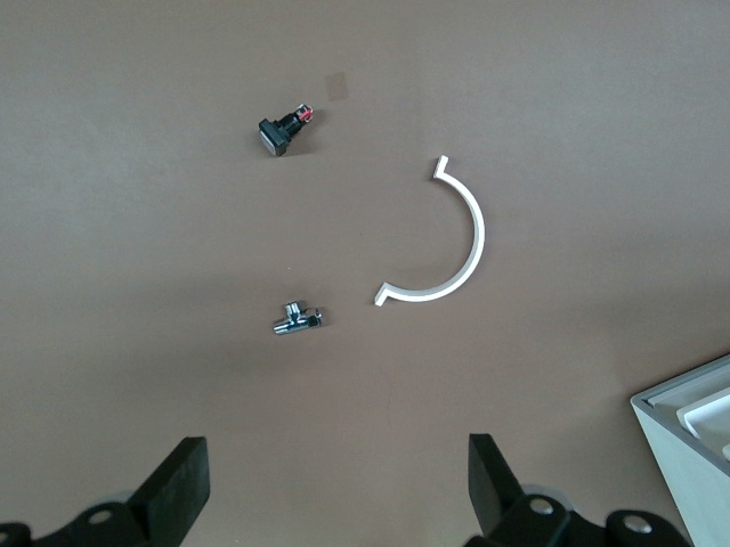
In camera coordinates, the spot at pixel [561, 403] has a depth of 23.1 inches.
Of the spot at pixel [314, 391] and the spot at pixel [553, 60], the shallower in depth is the spot at pixel [553, 60].
From the viewpoint of this photo, the spot at pixel [455, 228] is 21.3 inches away.
The z-distance from the camera to the spot at pixel [387, 426] is 23.5 inches.
The camera sees the spot at pixel [687, 356] at a depth of 22.5 inches.
